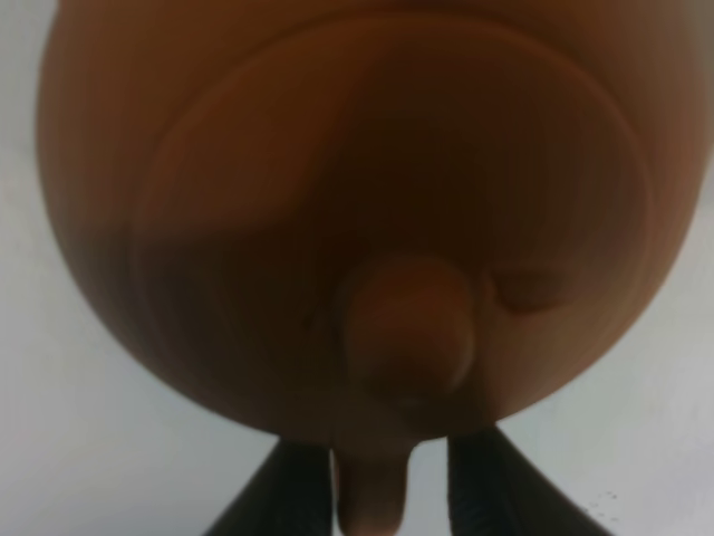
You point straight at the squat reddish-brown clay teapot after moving 0 cm to the left and 5 cm up.
